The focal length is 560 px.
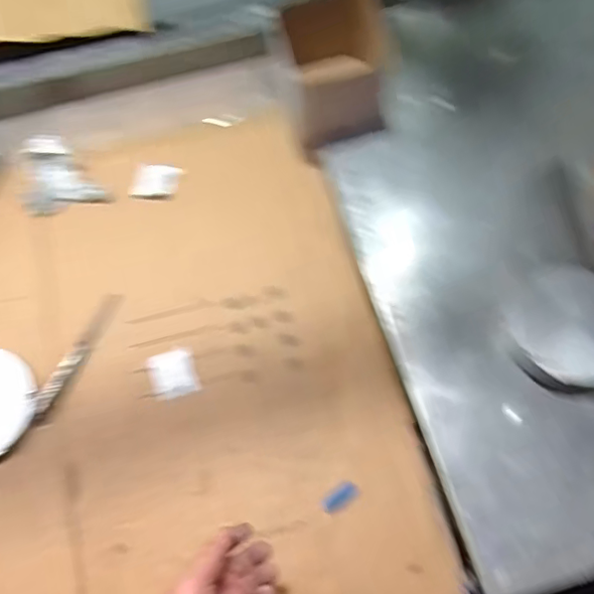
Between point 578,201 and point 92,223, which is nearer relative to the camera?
point 578,201

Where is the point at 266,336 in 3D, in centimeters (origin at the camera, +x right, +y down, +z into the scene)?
(-3.8, 5.0, 70.0)

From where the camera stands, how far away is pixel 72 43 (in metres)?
0.780

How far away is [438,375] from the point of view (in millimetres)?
669

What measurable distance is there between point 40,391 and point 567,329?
61.7cm

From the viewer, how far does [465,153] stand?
0.743 m

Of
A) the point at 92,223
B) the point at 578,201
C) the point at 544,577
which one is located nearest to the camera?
the point at 544,577

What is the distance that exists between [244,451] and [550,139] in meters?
0.548

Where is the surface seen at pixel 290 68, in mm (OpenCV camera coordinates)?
(-8, -275, 673)

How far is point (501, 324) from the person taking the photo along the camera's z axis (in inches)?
26.01

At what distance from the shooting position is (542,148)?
718 mm

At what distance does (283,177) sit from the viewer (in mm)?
756

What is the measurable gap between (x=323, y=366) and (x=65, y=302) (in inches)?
13.44

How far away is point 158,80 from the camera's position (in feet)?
2.669

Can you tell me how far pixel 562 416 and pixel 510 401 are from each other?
0.187 ft

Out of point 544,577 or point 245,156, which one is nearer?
point 544,577

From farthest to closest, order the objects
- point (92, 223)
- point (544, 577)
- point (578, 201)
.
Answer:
1. point (92, 223)
2. point (578, 201)
3. point (544, 577)

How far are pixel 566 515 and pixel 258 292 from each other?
43.4cm

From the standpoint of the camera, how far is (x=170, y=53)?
796mm

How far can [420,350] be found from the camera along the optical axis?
67.6 cm

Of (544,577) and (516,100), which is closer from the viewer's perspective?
(544,577)

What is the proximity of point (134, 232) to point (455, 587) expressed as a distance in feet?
1.892

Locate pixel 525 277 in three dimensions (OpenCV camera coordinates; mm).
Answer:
(279, -24, 684)
